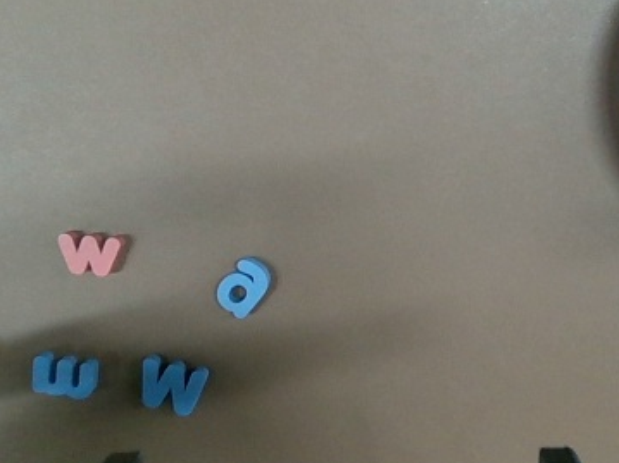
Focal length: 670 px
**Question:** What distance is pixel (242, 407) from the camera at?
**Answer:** 41.9 centimetres

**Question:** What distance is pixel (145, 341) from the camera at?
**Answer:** 41.7 centimetres

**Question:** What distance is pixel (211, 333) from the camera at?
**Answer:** 41.1 centimetres

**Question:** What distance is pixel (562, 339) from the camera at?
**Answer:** 38.5 centimetres

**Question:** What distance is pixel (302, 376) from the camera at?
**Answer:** 41.0 centimetres

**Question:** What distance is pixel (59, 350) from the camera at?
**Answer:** 42.5 centimetres

